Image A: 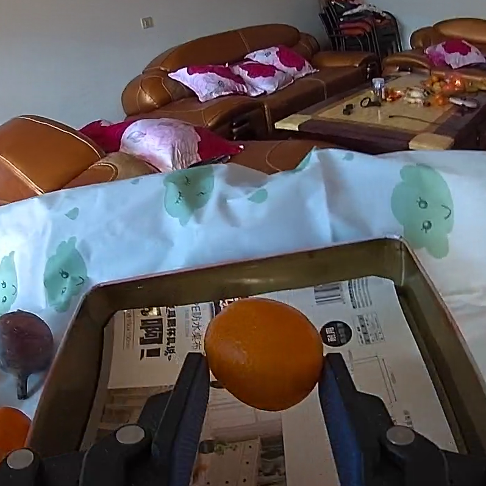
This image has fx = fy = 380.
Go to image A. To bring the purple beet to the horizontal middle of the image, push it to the right.
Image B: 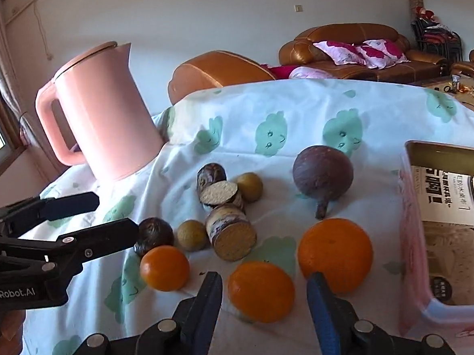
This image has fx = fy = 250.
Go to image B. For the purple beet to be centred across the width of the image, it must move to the left.
